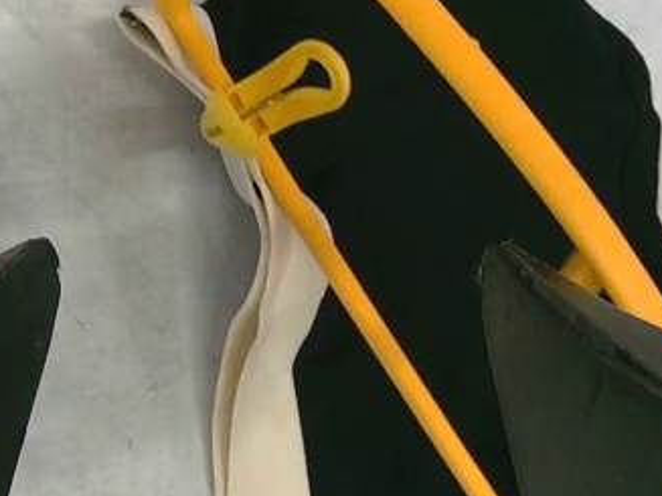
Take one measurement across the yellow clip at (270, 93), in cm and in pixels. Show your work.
Actual size: about 1.4 cm
Endpoints: (258, 71), (288, 124)
Size in the image = sqrt((288 - 258)^2 + (124 - 71)^2) = 61 px
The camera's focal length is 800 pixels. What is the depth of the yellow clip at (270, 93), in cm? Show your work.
Depth = focal length * actual size / size in the image = 800 * 1.4 / 61 = 18.4 cm
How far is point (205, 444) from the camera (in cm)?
27.3
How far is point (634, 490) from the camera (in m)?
0.083
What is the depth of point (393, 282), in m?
0.294
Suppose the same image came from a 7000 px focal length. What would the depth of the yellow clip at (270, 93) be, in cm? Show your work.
Depth = focal length * actual size / size in the image = 7000 * 1.4 / 61 = 160.7 cm
